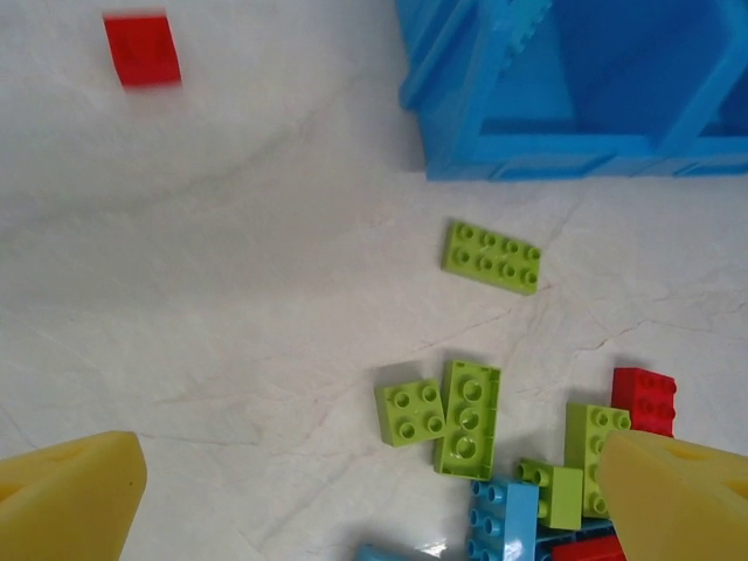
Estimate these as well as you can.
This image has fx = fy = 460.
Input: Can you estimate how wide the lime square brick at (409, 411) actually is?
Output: About 1.4 inches.
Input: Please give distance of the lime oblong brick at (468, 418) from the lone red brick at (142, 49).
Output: It comes to 10.7 inches.
